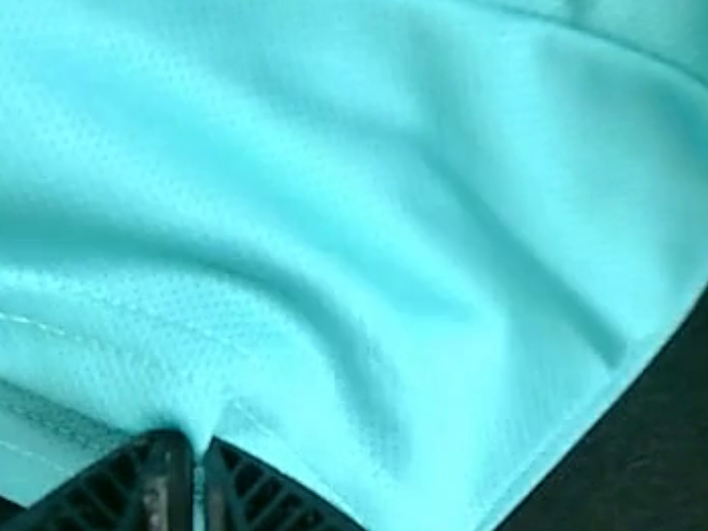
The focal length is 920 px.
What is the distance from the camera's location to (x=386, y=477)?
0.484 feet

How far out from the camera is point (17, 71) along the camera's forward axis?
0.404 ft

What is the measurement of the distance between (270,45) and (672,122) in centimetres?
6.1

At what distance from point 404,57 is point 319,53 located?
0.012 m

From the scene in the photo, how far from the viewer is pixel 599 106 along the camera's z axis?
0.471 feet

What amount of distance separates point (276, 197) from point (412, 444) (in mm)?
45

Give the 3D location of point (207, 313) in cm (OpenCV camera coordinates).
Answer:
(-2.1, 0.7, 13.4)

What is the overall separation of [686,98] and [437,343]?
5.1 centimetres

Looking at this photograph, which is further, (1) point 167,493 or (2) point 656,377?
(2) point 656,377

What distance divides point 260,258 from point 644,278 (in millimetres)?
60

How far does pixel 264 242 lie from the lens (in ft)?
0.444

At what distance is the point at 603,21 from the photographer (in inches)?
5.53

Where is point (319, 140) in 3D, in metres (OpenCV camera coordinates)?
(-0.005, -0.018, 0.137)

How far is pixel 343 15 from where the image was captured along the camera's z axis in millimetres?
133

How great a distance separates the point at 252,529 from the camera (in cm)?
10.6

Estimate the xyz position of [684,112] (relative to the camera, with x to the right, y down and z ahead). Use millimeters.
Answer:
(48, -22, 146)

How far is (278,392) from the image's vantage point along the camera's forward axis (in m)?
0.139

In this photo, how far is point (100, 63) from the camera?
12.7 centimetres

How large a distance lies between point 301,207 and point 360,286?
0.015m
